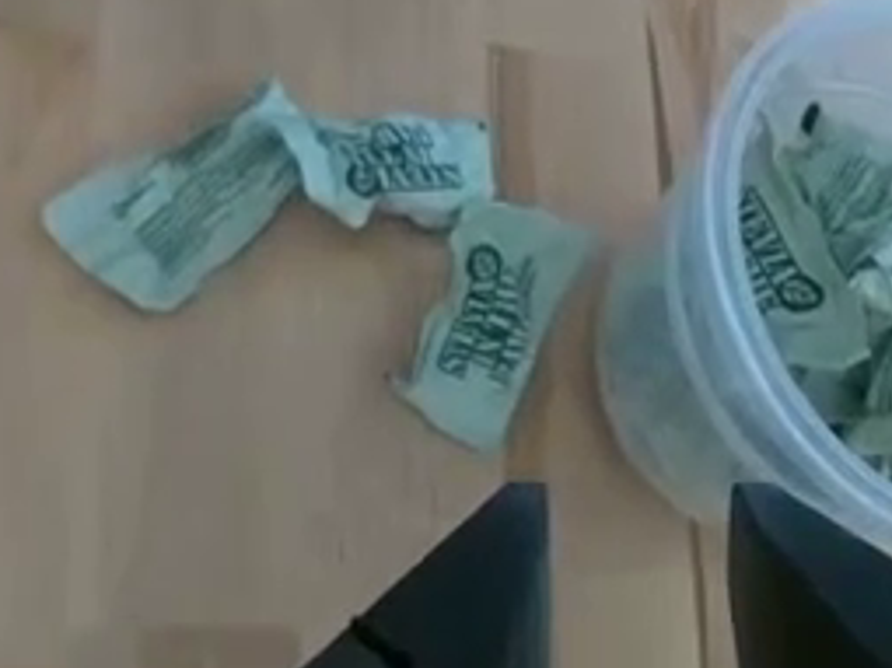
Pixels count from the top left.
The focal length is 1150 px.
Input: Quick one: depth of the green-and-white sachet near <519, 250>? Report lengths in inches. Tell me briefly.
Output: The range from the camera to the green-and-white sachet near <519, 250> is 9.9 in.
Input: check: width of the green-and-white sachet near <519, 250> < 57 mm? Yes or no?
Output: yes
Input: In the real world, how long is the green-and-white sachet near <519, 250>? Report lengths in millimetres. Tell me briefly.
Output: The object referred to as the green-and-white sachet near <519, 250> is roughly 53 mm long.
